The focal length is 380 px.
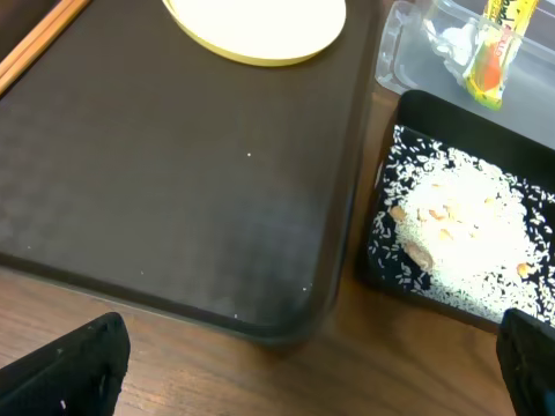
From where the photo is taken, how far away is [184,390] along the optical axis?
9.38 inches

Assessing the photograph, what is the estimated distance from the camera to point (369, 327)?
0.276 m

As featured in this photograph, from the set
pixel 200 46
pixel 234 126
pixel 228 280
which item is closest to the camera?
pixel 228 280

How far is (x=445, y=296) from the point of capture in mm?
295

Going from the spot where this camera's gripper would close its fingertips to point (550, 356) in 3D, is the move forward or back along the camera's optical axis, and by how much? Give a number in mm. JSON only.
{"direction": "back", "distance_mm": 27}

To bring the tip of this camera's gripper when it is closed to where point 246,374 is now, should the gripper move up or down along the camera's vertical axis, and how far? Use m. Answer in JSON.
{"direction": "down", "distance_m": 0.076}

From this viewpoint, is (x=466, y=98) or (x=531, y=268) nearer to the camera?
(x=531, y=268)

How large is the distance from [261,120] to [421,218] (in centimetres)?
16.3

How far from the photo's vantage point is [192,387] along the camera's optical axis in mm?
240

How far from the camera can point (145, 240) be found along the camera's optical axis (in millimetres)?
268

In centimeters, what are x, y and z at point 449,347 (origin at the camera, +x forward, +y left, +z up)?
(28.3, -13.4, -10.9)

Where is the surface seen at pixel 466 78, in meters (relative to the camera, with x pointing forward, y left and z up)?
(0.359, -0.189, 0.130)

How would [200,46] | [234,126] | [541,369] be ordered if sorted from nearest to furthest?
[541,369], [234,126], [200,46]

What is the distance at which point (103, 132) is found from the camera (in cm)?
29.4

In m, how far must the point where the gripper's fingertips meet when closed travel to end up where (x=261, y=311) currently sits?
0.175

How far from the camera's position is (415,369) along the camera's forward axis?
10.68 inches

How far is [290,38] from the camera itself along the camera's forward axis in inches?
14.32

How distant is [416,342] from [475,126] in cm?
20.9

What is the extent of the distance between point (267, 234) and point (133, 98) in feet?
0.510

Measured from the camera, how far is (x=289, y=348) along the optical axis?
0.260 m

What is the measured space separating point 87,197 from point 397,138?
267mm

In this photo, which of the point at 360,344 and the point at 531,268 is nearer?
the point at 360,344

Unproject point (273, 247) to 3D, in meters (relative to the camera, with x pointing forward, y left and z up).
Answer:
(0.284, 0.002, -0.030)

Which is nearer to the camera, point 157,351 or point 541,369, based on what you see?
point 541,369

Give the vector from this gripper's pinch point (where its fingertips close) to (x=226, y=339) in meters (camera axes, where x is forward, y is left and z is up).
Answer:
(0.160, 0.041, -0.054)

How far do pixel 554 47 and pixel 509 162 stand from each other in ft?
0.524

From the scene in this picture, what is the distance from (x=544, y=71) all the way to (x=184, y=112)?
42.8cm
